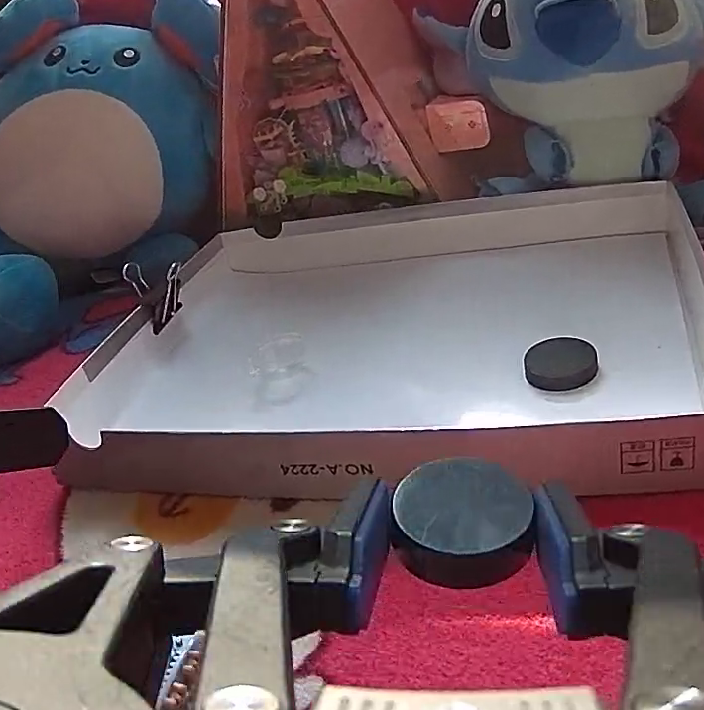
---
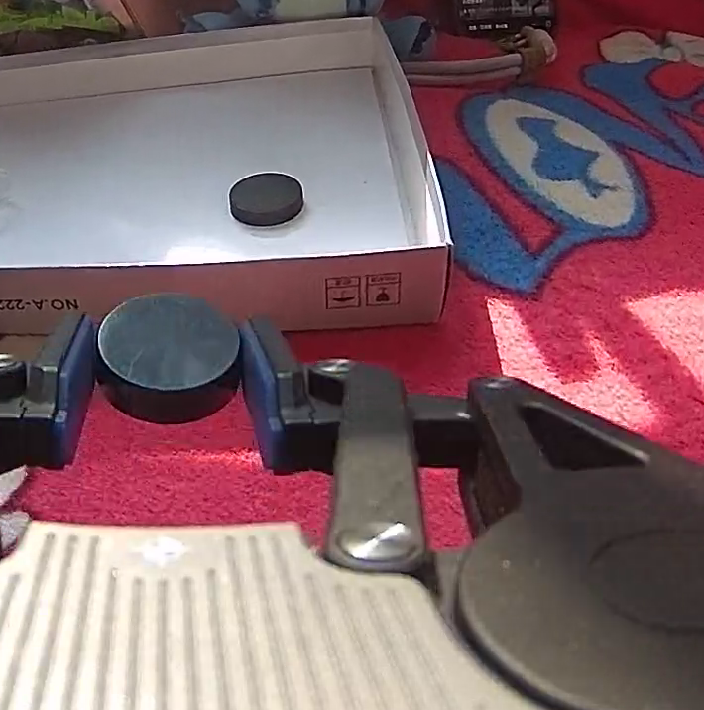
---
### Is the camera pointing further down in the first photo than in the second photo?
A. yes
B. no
B

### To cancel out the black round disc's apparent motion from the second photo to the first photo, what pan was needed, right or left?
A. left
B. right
B

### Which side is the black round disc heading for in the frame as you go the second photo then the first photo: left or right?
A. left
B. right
B

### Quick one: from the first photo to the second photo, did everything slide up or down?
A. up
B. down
A

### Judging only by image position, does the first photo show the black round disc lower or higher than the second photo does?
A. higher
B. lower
B

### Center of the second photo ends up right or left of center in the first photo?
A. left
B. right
B

